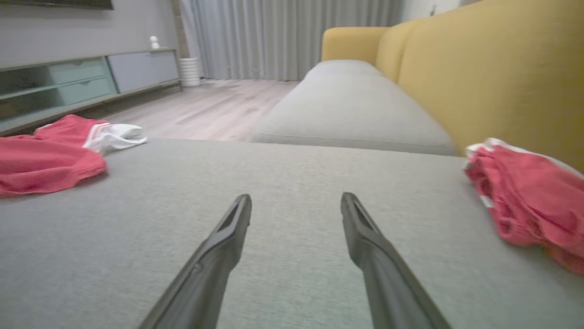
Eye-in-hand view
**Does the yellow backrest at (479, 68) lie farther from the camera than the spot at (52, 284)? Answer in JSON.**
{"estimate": true}

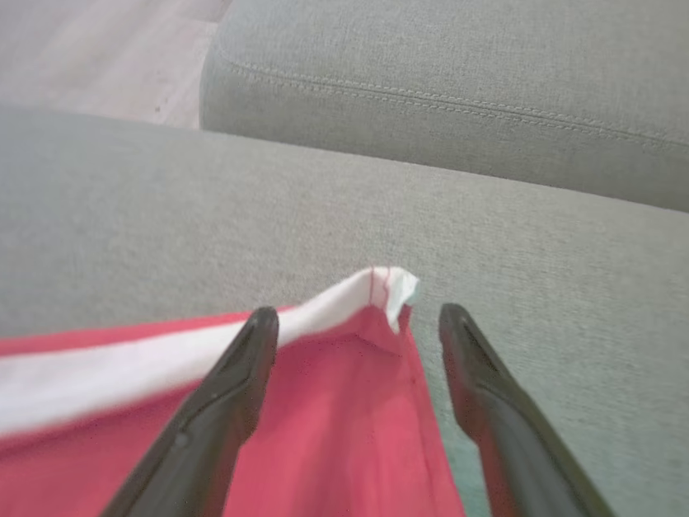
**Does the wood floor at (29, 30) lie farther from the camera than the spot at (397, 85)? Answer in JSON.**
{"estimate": true}

